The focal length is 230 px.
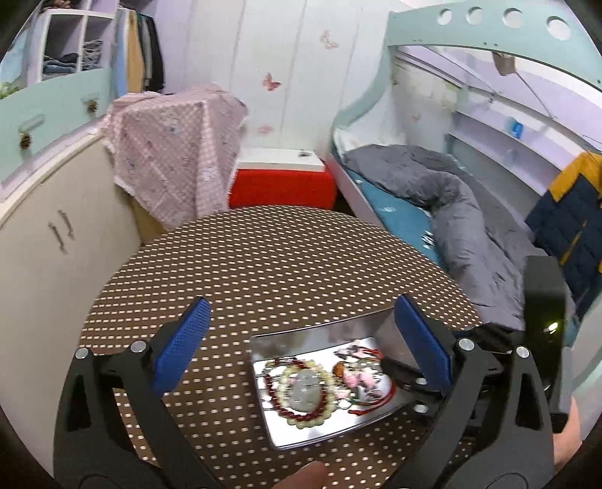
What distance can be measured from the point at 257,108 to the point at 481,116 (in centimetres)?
177.6

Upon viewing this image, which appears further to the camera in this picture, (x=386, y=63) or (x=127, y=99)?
(x=386, y=63)

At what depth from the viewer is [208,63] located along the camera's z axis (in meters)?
1.110

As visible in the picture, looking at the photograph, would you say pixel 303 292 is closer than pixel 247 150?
Yes

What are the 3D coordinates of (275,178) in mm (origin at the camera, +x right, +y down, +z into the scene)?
(-162, -333, 1382)

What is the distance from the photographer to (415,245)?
870 mm

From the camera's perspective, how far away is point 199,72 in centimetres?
113.4

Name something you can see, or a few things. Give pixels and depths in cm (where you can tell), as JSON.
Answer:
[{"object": "round brown polka-dot table", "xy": [263, 248], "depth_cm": 33.4}, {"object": "metal tin", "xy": [285, 425], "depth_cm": 15.3}, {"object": "milky jade-like pendant", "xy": [307, 387], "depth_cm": 18.2}, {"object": "pale bead bracelet", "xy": [285, 380]}]

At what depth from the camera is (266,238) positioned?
1.156ft

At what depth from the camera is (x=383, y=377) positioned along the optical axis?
199mm

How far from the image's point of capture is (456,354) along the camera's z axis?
0.060m

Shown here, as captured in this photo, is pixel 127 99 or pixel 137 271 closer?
pixel 137 271

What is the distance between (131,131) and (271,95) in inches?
38.05

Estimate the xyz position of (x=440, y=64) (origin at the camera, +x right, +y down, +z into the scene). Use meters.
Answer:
(1.116, -1.362, 1.253)

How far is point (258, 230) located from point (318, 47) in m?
1.485

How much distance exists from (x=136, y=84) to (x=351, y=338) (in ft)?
4.338

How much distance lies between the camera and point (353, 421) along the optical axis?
161 millimetres

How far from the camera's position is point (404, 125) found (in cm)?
162.7
